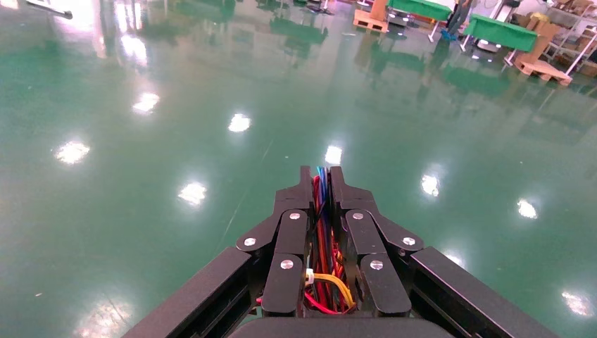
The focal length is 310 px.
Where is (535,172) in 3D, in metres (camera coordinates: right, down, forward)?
(1.942, 0.006, 2.516)

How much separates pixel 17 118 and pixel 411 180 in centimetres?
255.7

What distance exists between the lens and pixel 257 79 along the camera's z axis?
283.5cm

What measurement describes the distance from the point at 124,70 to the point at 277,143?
4.902ft

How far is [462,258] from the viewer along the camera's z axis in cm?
170.3

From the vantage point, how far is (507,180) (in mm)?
2358

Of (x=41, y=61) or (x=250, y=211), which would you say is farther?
(x=41, y=61)

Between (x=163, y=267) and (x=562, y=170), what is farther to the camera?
(x=562, y=170)

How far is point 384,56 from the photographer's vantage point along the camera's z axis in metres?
4.050

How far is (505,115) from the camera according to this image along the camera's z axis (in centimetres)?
332.9

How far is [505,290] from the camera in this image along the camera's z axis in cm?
159.5

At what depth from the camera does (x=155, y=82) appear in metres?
2.471

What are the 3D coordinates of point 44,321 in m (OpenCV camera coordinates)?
(-0.935, 0.544, 1.108)

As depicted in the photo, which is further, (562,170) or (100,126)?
(562,170)

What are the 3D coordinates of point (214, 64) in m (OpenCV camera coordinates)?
(-0.819, -1.021, 2.899)

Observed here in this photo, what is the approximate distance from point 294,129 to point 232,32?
79.13 inches

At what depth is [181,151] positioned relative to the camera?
1928 mm

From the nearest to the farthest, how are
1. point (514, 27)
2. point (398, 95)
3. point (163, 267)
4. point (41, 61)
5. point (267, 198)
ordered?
point (163, 267)
point (267, 198)
point (41, 61)
point (398, 95)
point (514, 27)

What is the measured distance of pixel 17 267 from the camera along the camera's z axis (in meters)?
1.229

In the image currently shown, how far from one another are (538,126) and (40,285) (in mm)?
4221

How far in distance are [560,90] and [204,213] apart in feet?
17.942

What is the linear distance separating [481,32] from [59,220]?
6.536 metres

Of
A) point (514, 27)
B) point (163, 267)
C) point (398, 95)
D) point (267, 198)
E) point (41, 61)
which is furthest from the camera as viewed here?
point (514, 27)
